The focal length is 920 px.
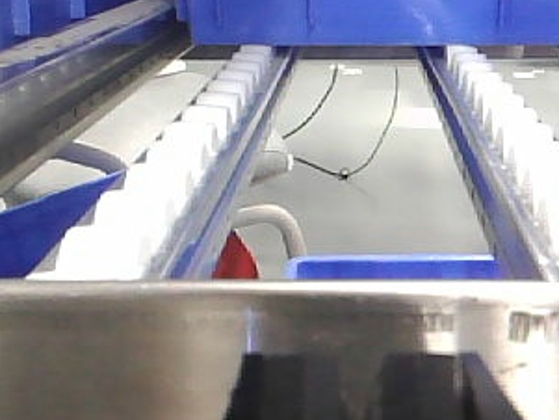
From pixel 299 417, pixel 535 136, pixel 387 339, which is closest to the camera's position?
pixel 299 417

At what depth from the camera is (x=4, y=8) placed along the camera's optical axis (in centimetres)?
57.7

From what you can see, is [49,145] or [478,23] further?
[478,23]

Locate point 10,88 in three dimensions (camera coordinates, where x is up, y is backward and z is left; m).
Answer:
(0.060, -0.461, 0.131)

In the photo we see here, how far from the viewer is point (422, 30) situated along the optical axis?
2.181ft

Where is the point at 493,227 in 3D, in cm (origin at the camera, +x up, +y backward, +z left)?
(-0.8, -38.7, -9.1)

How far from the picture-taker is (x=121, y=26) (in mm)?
661

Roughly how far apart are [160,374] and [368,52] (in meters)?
0.58

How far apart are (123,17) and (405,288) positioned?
55.5cm

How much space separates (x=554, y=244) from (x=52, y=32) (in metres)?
0.43

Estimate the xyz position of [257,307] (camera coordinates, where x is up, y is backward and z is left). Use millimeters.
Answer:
(-20, -186, 4)

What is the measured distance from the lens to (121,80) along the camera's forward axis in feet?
2.07

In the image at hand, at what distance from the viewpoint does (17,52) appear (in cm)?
55.2

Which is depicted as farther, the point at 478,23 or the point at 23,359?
the point at 478,23

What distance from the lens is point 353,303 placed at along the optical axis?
18.4cm

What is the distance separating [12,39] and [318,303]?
1.492 ft

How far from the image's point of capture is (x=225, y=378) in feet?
0.62

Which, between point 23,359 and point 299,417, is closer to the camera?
point 299,417

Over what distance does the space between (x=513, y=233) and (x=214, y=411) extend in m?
0.19

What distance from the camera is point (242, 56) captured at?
660 mm

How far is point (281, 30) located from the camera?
2.247ft

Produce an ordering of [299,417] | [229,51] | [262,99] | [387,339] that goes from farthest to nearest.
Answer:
[229,51], [262,99], [387,339], [299,417]

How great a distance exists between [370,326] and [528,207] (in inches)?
7.29
